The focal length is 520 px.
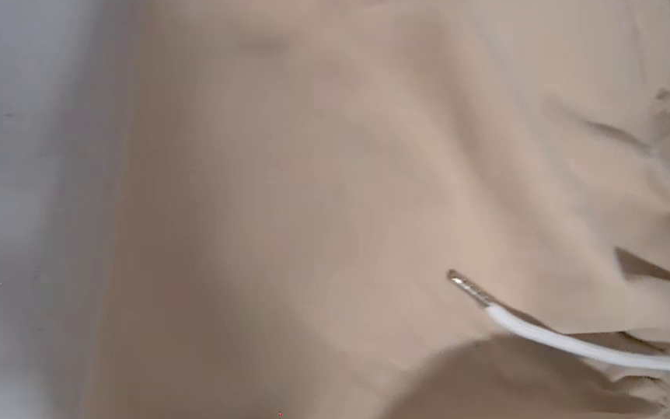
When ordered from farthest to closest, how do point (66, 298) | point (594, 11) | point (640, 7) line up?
point (640, 7)
point (594, 11)
point (66, 298)

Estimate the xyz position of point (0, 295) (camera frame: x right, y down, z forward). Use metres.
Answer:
(-0.082, 0.020, 0.120)

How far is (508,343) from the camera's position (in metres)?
0.17

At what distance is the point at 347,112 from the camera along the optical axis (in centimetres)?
13.2

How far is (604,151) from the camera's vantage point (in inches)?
6.76

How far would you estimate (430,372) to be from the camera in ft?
0.50

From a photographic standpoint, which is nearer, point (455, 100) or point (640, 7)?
point (455, 100)

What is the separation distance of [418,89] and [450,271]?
4.9 centimetres

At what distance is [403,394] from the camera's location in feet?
0.48

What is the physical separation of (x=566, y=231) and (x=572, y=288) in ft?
0.07

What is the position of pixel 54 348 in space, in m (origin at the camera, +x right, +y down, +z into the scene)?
(-0.073, 0.034, 0.126)

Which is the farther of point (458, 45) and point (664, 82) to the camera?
point (664, 82)

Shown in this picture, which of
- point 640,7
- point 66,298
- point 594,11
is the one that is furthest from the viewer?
point 640,7

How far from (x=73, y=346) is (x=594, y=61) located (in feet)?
0.53

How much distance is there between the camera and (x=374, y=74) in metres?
0.13

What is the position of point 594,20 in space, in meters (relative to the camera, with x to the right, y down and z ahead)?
(0.070, -0.046, 0.159)

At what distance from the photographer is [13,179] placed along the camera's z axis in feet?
0.40

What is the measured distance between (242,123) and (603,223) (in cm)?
12.5

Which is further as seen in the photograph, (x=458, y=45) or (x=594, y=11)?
(x=594, y=11)

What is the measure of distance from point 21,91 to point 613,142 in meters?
0.17

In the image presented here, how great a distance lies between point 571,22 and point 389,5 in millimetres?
57

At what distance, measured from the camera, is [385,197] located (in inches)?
5.46

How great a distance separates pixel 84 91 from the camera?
0.432 ft
